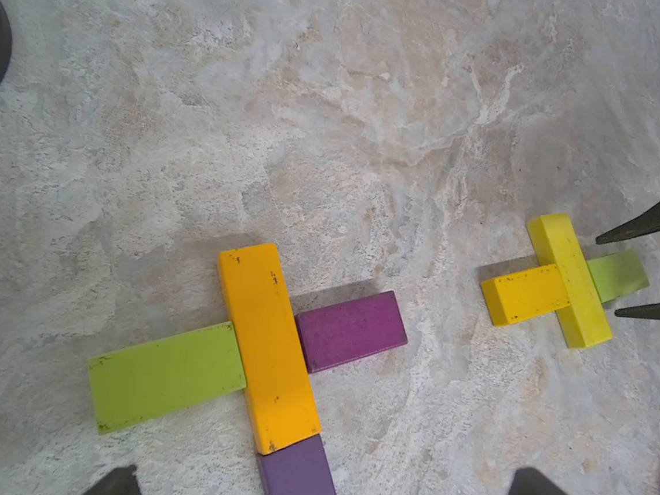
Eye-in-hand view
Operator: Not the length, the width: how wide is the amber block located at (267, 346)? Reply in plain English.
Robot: The amber block located at (267, 346) is roughly 3 cm across.
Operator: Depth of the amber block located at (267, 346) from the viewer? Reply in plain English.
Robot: The scene depth at the amber block located at (267, 346) is 18 cm.
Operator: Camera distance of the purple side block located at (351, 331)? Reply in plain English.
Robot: In camera coordinates, the purple side block located at (351, 331) has a depth of 20 cm.
